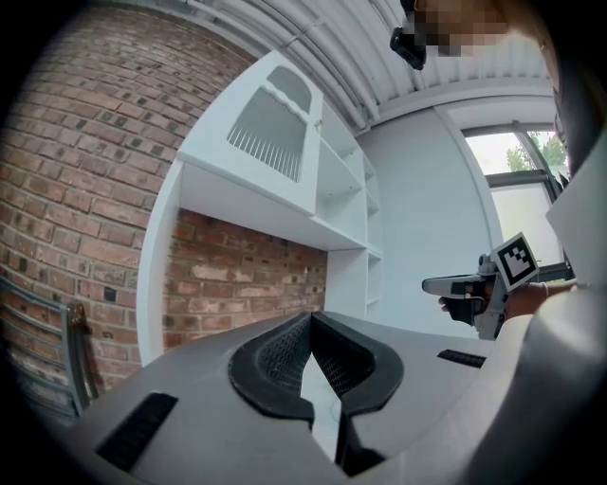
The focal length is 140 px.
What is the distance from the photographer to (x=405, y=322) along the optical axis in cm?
71.0

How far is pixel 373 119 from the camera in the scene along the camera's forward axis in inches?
41.17

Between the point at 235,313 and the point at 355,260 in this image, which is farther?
the point at 355,260

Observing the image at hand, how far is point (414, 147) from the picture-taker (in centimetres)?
93.7

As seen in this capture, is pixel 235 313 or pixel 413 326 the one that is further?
pixel 413 326

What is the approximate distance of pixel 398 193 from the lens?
0.948m

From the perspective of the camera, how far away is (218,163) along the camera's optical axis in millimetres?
190

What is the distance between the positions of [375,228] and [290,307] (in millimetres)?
712

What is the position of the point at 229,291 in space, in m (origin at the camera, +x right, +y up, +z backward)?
(-0.284, -0.183, -0.472)

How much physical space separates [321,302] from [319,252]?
318 mm

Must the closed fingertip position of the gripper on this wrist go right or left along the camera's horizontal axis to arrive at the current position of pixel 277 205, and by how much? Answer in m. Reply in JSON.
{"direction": "left", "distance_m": 0.073}

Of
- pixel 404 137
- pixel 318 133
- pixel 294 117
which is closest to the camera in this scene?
pixel 294 117

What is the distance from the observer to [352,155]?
2.640 feet

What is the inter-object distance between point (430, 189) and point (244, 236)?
121.1 cm

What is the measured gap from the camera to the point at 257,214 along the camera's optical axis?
1.195 ft

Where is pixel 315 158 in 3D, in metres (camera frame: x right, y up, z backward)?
(0.024, 0.238, -0.380)

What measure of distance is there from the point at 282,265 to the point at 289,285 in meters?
0.110

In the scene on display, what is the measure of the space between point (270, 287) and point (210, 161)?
0.539m

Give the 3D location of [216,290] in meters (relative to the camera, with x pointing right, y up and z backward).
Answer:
(-0.315, -0.172, -0.439)

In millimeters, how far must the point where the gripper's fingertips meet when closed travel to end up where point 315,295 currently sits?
764

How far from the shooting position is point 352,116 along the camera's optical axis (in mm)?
1060

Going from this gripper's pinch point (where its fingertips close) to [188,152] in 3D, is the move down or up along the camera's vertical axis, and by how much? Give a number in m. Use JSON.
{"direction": "up", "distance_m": 0.184}

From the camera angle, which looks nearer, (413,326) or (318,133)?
(318,133)

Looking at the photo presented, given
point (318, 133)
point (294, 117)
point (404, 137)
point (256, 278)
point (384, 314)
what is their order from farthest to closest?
point (404, 137) > point (384, 314) > point (256, 278) > point (318, 133) > point (294, 117)

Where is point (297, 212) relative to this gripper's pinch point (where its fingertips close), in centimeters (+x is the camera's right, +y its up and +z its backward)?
(-3.1, 12.1, -22.6)

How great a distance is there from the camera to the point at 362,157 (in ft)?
2.803

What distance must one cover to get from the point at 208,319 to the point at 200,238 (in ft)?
0.920
